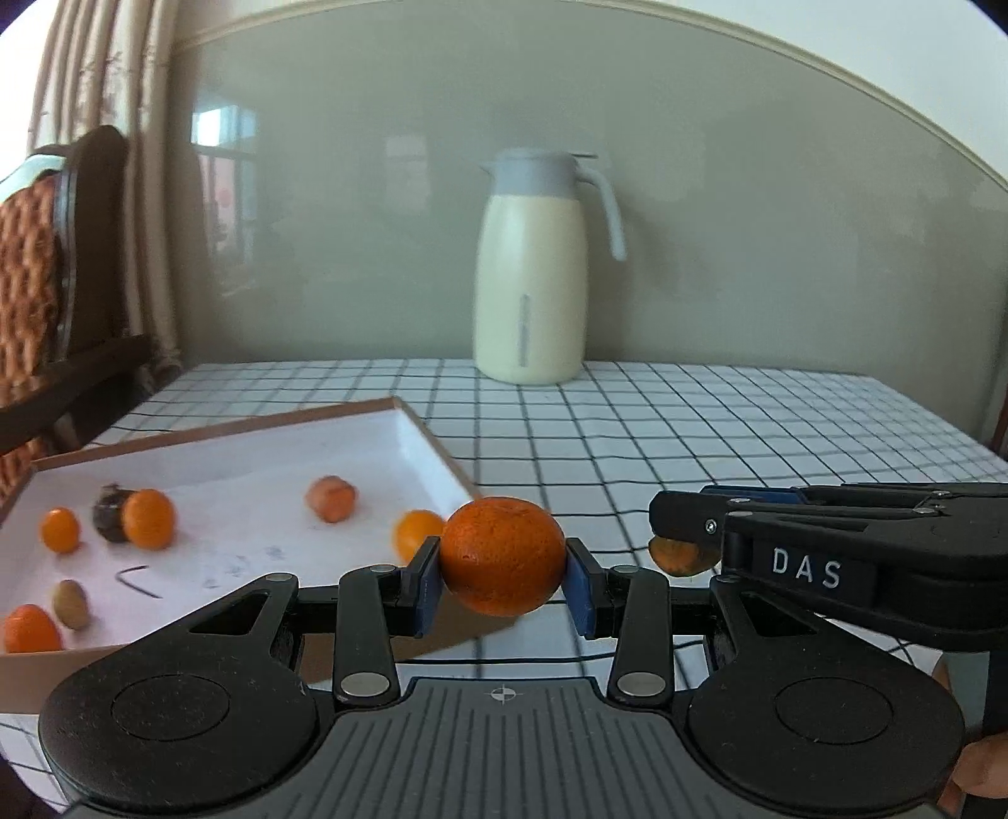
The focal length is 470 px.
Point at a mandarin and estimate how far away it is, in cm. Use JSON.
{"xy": [502, 547], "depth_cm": 12.5}
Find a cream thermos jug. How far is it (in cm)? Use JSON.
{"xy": [530, 317], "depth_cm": 50.1}
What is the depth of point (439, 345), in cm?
65.1
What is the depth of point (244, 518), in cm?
28.1
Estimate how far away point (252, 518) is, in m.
0.283
